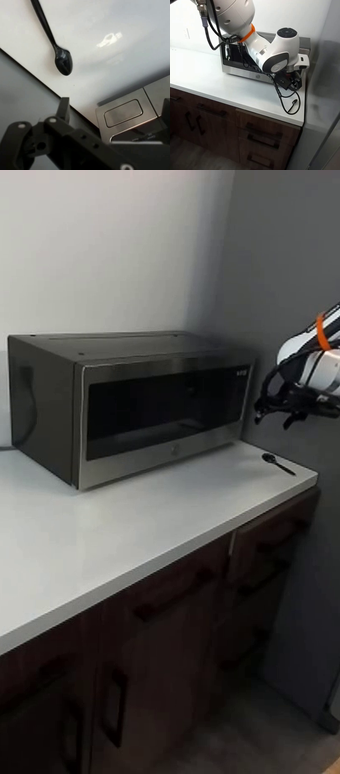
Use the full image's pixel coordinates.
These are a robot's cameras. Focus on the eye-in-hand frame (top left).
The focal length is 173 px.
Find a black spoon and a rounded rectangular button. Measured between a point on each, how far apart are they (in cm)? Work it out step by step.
Black spoon: pixel (64, 60), depth ≈ 25.2 cm
Rounded rectangular button: pixel (123, 113), depth ≈ 29.9 cm
Difference in the image plane ≈ 13.0 cm
Depth difference = 29.9 - 25.2 = 4.7 cm
Distance = √(difference in the image plane² + depth difference²) = √(13.0² + 4.7²) = 13.8 cm
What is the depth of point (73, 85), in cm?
31.1
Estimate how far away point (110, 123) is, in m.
0.301
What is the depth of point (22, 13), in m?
0.208
